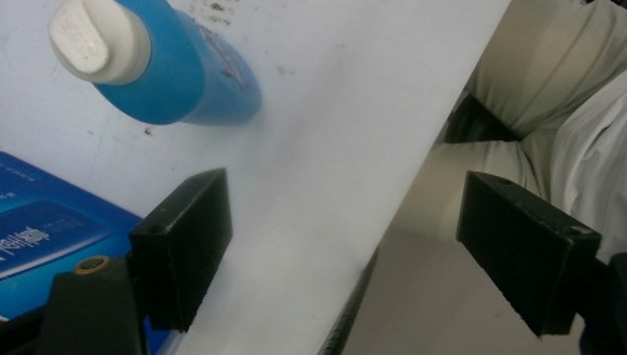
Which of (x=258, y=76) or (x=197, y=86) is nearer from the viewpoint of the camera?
(x=197, y=86)

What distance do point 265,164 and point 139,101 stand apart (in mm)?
181

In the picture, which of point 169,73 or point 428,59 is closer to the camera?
point 169,73

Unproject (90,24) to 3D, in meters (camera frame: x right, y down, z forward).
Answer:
(-0.079, -0.054, 0.113)

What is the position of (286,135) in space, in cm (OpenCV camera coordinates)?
(-2.7, -4.1, 31.3)

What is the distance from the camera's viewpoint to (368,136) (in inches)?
12.28

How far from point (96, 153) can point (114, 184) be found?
0.04 m

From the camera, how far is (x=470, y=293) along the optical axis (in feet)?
3.06

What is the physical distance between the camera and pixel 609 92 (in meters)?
0.38

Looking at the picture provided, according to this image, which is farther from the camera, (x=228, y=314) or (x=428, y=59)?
(x=228, y=314)

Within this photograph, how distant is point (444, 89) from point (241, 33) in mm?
197

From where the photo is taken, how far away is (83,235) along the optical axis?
0.26 metres

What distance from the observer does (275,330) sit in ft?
1.15

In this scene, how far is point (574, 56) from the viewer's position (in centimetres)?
39.7

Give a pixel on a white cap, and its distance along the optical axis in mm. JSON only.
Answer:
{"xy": [98, 39], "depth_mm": 113}

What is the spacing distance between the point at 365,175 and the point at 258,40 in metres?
0.16

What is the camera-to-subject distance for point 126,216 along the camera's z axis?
31.6cm

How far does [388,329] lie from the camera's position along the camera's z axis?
3.169 ft
